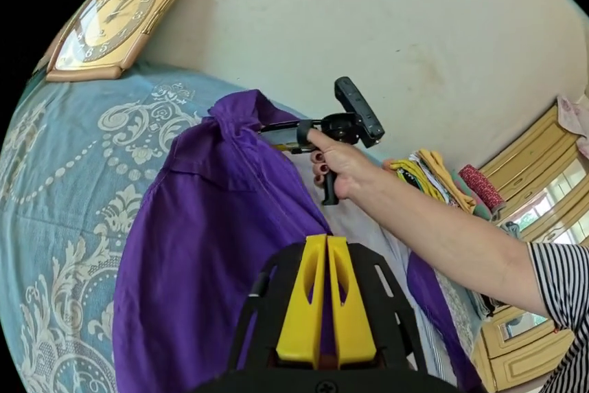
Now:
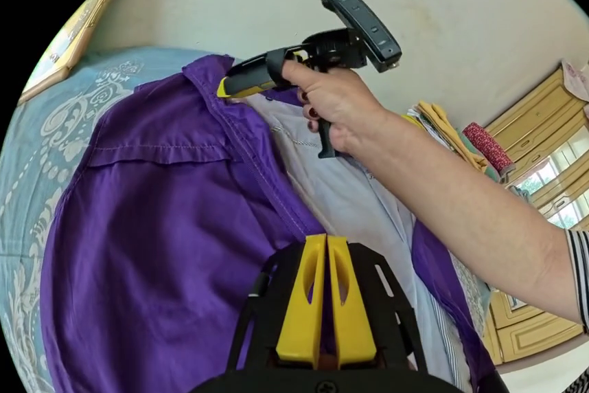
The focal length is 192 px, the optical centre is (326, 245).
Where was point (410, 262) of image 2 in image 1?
[406, 283]
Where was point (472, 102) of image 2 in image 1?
[469, 145]
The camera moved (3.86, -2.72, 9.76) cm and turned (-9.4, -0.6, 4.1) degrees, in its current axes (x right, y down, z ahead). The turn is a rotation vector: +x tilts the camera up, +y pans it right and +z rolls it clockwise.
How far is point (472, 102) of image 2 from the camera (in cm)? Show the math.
Same point in image 1: (469, 145)
Lens distortion: too large to triangulate
Estimated depth ~ 89.7 cm
